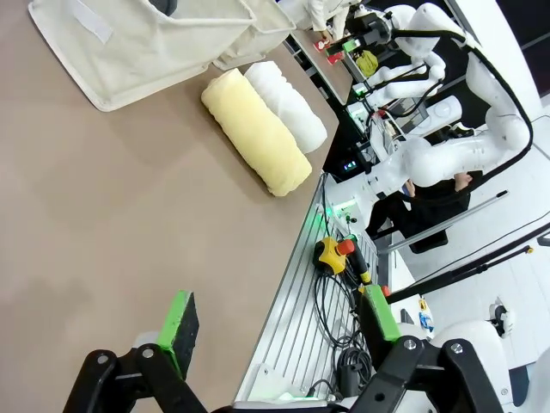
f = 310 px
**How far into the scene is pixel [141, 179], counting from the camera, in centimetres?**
32.1 cm.

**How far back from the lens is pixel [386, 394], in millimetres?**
72 mm.

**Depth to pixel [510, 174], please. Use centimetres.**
255.7 cm.

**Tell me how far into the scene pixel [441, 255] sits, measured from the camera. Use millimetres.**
2523 mm.

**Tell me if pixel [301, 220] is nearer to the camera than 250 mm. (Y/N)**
N.

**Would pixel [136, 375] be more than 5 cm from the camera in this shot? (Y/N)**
Y.

